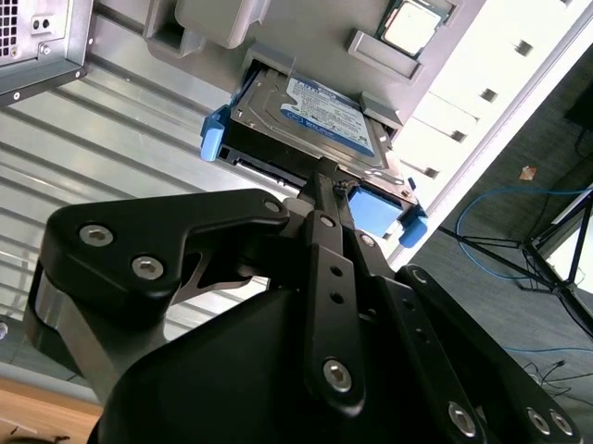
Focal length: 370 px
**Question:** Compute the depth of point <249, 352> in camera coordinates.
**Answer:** 6.9 centimetres

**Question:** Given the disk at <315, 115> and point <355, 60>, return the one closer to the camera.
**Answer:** The disk at <315, 115>

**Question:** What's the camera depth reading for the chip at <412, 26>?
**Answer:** 26.2 centimetres

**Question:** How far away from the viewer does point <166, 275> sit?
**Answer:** 7.2 centimetres

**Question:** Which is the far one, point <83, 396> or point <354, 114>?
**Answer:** Point <83, 396>

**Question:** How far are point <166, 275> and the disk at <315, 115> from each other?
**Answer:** 16.6 centimetres

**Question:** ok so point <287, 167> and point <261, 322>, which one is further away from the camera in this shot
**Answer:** Point <287, 167>

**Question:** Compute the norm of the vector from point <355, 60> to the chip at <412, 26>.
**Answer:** 4.7 centimetres

